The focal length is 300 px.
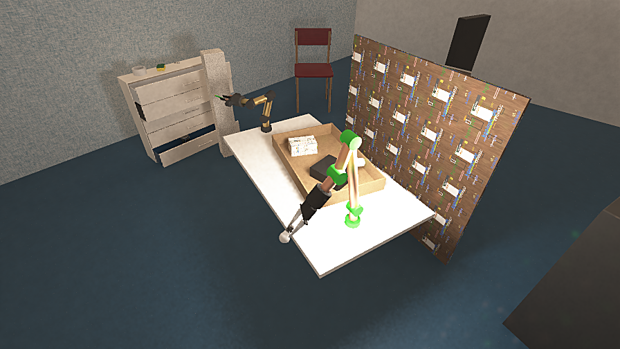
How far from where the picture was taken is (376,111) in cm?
205.4

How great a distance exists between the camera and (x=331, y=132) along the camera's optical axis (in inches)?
75.37

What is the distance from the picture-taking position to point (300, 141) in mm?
1724

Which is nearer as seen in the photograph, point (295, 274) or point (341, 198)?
point (341, 198)

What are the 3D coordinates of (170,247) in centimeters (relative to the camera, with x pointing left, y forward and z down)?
(94.6, 202.0, 49.5)

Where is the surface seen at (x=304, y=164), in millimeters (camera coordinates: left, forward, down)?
(33, 1662, -56)

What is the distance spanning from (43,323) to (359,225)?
5.878 ft

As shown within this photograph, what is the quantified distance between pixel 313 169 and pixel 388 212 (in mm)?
429

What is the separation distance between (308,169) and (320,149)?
0.203 meters

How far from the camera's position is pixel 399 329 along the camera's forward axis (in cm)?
161.7

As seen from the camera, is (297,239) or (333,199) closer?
(297,239)

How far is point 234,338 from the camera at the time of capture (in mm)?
1571

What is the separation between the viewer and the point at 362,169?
1635 millimetres

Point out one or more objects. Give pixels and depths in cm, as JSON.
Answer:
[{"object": "bulb", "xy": [286, 234], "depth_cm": 111.8}, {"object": "box", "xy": [302, 145], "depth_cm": 169.1}]

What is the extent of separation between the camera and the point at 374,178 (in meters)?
1.554

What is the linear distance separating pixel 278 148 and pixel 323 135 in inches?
14.21

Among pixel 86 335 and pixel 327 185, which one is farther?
pixel 86 335

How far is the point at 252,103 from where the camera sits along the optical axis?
1.757 meters
